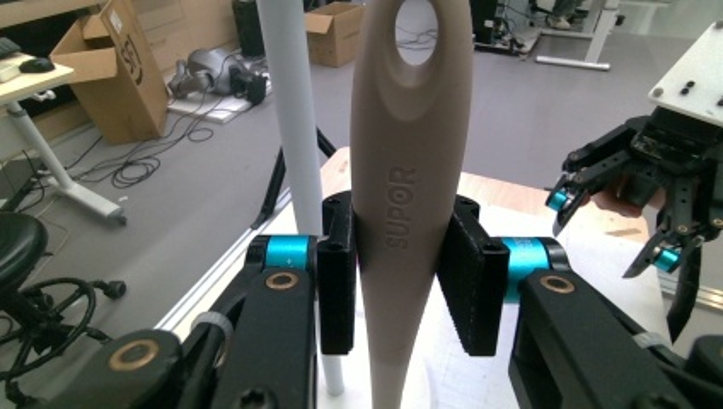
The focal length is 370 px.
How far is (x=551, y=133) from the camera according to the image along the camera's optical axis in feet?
6.66

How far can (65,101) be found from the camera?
6.970 feet

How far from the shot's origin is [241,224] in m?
1.54

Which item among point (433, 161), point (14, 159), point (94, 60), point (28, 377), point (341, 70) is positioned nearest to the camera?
point (433, 161)

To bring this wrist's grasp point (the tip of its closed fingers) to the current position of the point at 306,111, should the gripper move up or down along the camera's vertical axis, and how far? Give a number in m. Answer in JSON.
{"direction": "up", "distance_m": 0.054}

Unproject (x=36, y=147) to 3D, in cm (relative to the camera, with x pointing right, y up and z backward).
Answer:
(-134.4, 23.6, -151.7)

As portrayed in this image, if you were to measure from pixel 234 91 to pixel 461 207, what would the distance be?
2526 mm

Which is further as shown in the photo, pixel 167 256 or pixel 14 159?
pixel 14 159

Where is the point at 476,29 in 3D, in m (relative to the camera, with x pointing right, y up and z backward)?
(0.934, 1.424, -2.999)

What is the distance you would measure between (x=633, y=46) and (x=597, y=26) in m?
0.80

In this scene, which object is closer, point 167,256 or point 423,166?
point 423,166

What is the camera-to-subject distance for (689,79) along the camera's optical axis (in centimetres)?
25.6

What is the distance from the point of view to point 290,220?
25.47 inches

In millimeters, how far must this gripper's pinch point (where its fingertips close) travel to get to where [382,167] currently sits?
36

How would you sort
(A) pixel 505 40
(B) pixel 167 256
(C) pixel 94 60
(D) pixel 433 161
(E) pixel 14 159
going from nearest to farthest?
(D) pixel 433 161 → (B) pixel 167 256 → (C) pixel 94 60 → (E) pixel 14 159 → (A) pixel 505 40

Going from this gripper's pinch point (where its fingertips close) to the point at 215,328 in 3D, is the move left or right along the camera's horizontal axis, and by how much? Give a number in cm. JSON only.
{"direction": "left", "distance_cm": 3.6}

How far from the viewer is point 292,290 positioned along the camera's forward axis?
6.7 cm

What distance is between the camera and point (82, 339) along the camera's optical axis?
112.3 cm

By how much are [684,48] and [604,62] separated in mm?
836

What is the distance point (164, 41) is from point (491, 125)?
7.408ft

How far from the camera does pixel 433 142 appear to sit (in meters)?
0.08

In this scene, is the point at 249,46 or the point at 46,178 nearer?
the point at 46,178

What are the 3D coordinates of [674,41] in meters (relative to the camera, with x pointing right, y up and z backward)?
(2.681, 1.398, -3.154)

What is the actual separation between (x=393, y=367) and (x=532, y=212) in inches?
23.25

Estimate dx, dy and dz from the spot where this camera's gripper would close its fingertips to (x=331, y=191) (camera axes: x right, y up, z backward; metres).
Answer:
(-0.067, 0.032, -0.592)

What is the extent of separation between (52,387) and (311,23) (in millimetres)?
2494

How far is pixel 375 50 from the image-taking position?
0.233 feet
